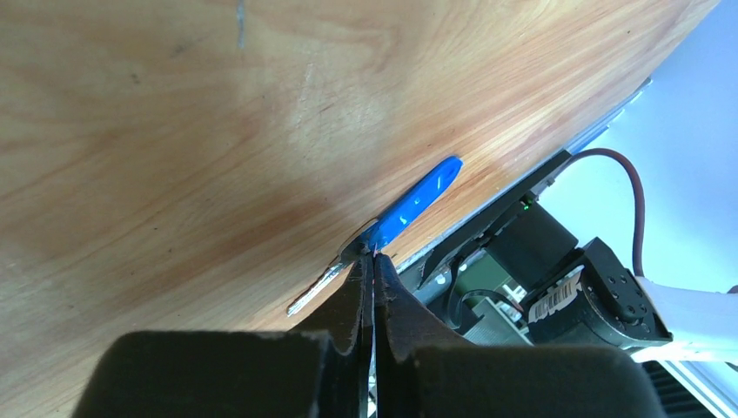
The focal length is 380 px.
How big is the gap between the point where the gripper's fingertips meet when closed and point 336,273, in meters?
0.016

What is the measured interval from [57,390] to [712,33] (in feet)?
1.953

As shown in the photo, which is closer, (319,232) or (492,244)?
(319,232)

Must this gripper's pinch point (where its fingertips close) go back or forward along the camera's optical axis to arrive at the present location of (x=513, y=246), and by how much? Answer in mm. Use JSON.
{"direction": "forward", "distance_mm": 161}

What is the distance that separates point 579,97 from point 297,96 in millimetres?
223

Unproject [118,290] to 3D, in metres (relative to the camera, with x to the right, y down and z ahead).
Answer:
(-0.045, 0.014, 0.066)

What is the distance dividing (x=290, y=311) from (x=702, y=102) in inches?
21.32

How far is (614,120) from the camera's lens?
521 millimetres

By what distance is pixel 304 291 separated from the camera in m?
0.142

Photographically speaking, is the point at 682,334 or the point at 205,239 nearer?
the point at 205,239

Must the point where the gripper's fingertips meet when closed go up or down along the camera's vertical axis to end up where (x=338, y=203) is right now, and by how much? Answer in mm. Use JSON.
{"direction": "up", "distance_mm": 20}

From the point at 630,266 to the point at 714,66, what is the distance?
297 millimetres

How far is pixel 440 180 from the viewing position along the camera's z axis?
145 mm

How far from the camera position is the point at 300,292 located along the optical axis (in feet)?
0.457

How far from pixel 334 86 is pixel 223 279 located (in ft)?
0.178

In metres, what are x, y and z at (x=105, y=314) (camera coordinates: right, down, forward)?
(-0.050, 0.019, 0.069)

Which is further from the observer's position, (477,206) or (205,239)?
(477,206)

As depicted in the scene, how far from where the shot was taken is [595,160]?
56.4 centimetres

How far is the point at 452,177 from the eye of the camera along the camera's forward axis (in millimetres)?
152

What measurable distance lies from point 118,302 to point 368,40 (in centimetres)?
6.4

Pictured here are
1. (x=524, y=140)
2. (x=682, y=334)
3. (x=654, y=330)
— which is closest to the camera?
(x=524, y=140)

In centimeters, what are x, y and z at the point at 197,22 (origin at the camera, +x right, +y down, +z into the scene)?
(-1.9, -2.1, 4.0)

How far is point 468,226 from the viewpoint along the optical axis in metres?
0.287

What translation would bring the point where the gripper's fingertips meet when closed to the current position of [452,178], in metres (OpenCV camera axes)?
(0.033, -0.031, 0.005)

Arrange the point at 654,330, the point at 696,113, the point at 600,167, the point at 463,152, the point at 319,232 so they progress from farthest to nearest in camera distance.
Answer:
the point at 600,167 → the point at 696,113 → the point at 654,330 → the point at 463,152 → the point at 319,232

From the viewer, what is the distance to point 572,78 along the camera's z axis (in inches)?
7.03

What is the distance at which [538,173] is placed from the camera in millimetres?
336
